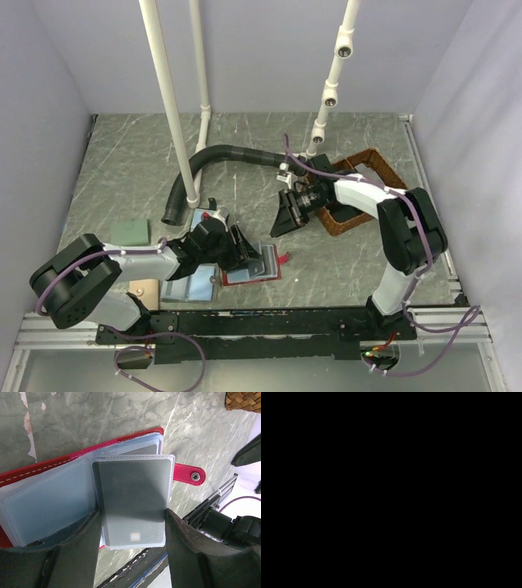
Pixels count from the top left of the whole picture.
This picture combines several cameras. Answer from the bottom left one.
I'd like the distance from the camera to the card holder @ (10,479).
0.095 metres
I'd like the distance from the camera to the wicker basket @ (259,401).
0.229 metres
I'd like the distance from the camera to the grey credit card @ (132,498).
0.135 metres
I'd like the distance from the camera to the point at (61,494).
0.113 metres
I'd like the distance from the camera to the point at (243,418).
0.378 metres
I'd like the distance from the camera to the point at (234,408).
0.262 metres
